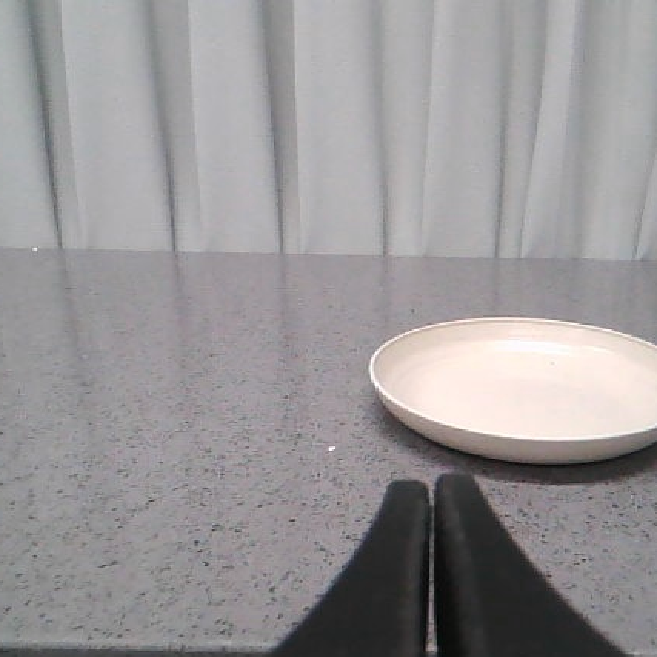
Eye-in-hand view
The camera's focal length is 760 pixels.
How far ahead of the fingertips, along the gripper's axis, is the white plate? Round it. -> 33 cm.
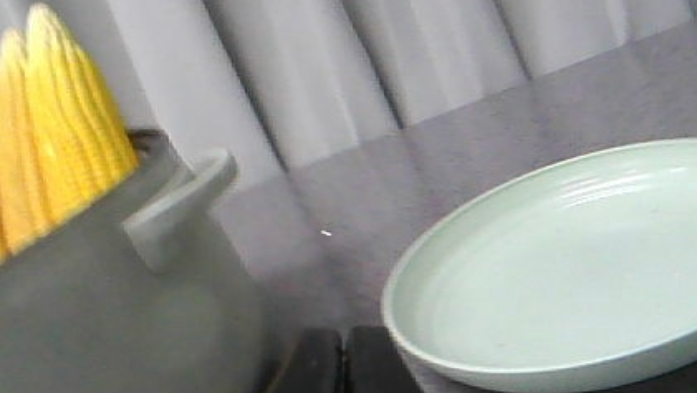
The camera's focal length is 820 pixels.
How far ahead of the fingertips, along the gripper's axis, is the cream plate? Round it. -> 24 cm.
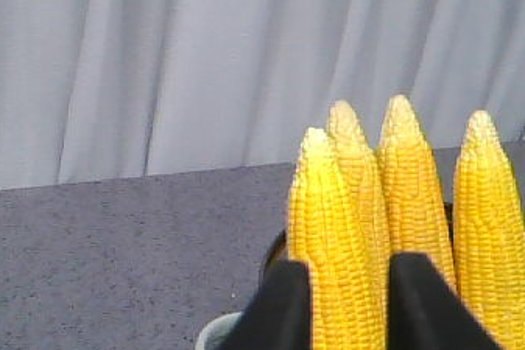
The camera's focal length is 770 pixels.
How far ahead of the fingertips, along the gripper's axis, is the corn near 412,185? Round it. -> 34 cm.
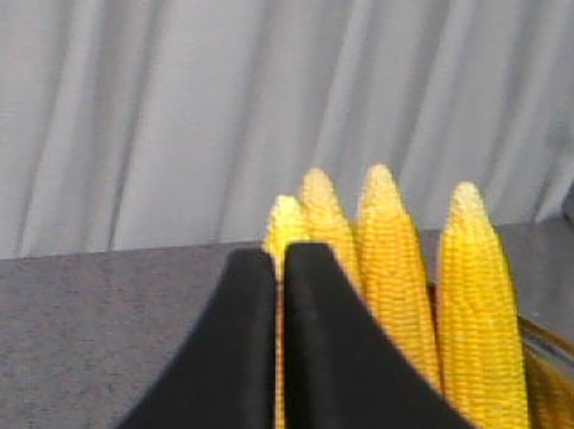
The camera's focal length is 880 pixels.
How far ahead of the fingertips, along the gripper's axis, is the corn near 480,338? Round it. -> 32 cm.
